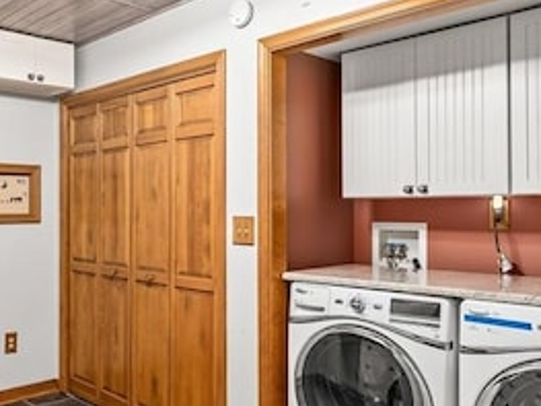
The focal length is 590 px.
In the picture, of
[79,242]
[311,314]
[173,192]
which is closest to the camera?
[311,314]

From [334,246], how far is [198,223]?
0.75m

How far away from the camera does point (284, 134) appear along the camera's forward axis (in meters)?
2.92

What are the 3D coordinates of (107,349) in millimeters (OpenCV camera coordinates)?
(-1063, 956, 3672)

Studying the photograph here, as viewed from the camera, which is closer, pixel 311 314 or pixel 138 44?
pixel 311 314

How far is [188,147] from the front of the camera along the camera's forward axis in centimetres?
321

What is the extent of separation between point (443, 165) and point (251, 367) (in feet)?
4.23

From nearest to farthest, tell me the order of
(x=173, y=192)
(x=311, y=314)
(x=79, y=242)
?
(x=311, y=314) < (x=173, y=192) < (x=79, y=242)

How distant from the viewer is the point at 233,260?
2.97m

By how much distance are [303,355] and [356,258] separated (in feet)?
3.02

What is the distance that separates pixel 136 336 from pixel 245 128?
4.82 feet

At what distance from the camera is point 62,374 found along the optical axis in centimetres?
398

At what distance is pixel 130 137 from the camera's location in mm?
3513

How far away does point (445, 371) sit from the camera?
7.88 feet

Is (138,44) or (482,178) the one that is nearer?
(482,178)

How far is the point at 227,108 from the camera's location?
300 centimetres

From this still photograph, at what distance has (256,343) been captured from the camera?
2.87 meters

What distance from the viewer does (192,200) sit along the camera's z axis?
3.18 m

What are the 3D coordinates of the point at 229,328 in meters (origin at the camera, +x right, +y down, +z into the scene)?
(-0.22, 0.63, 2.98)

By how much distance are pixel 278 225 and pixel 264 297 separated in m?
0.35

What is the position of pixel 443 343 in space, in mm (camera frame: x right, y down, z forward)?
(613, 529, 2407)

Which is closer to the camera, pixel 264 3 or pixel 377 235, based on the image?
pixel 264 3

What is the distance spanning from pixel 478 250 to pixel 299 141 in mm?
1010
